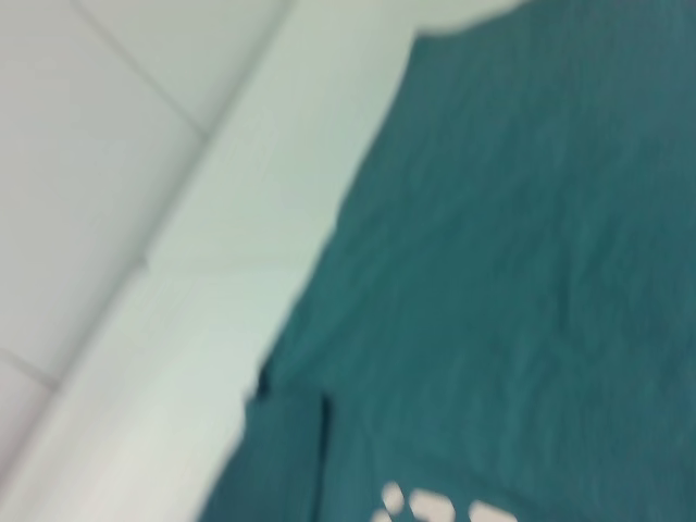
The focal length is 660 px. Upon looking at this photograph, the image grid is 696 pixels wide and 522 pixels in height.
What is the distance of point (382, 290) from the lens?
1.690 feet

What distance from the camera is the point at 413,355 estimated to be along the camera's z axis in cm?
45.4

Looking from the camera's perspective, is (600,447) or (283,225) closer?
(600,447)

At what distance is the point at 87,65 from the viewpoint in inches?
33.11

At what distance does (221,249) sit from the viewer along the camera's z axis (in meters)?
0.736

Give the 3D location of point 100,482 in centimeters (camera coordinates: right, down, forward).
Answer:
(-23.7, 20.4, 62.1)

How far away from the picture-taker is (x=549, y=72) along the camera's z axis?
0.545m

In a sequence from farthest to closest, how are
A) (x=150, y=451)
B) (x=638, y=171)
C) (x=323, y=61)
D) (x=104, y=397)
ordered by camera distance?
(x=323, y=61) → (x=104, y=397) → (x=150, y=451) → (x=638, y=171)

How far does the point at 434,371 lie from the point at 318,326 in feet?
0.444

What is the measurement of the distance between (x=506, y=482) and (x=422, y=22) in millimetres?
552

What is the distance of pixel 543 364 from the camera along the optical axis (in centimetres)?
38.5

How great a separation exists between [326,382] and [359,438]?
64 mm

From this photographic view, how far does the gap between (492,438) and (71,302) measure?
0.631 meters

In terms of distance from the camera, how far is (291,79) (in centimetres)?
89.3

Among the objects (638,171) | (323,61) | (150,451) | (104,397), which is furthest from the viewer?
(323,61)

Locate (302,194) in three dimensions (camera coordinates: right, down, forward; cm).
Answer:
(-5.4, -7.4, 69.1)

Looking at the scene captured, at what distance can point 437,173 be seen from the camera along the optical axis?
1.835ft

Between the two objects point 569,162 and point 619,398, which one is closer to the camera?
point 619,398

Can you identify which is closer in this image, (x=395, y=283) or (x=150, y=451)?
(x=395, y=283)

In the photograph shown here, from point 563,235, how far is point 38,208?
64.0 cm

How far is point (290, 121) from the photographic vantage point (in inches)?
32.15

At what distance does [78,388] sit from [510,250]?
0.546m

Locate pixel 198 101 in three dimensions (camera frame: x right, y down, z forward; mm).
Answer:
(-224, -234, 951)
